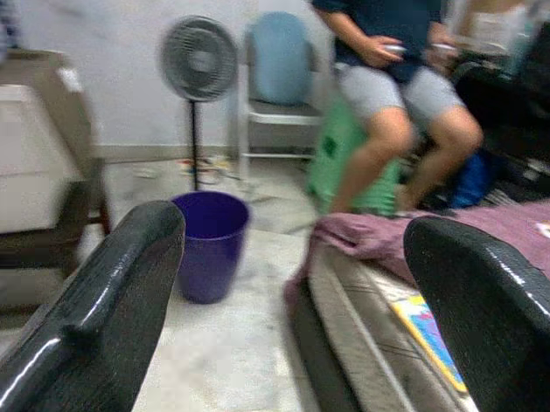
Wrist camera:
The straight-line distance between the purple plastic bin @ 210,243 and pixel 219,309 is 273 millimetres.
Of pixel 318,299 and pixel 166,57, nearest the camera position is pixel 318,299.
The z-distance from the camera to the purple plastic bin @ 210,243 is 918 millimetres.
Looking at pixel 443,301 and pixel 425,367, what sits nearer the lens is pixel 443,301.
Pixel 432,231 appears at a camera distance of 91 millimetres.
